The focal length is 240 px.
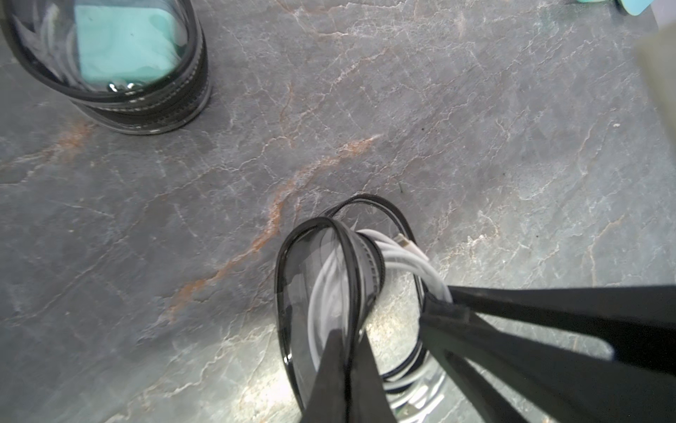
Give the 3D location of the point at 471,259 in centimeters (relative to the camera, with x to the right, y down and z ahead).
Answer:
(11.1, 4.0, 20.2)

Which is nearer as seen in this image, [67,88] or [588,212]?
[67,88]

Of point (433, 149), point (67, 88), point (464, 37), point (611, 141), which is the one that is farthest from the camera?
point (611, 141)

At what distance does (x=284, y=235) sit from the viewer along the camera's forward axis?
15.8 centimetres

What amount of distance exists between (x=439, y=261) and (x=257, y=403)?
0.512 ft

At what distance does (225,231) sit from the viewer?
148 millimetres

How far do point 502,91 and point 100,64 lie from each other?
0.990 feet

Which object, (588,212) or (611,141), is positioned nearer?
(588,212)

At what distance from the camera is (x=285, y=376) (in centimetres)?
15.0

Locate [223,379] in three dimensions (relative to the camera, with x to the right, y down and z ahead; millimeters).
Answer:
(-69, 94, 140)

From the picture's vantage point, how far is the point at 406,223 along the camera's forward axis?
18.6 cm

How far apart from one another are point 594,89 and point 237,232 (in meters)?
0.42

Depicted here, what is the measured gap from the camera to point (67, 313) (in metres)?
0.12

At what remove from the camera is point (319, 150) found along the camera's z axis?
6.74 inches

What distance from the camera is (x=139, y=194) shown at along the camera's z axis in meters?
0.14

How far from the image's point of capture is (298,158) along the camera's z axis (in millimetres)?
166

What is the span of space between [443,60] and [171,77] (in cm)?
21.2

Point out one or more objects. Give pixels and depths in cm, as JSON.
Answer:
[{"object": "teal charger", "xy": [120, 48], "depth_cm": 11.1}]
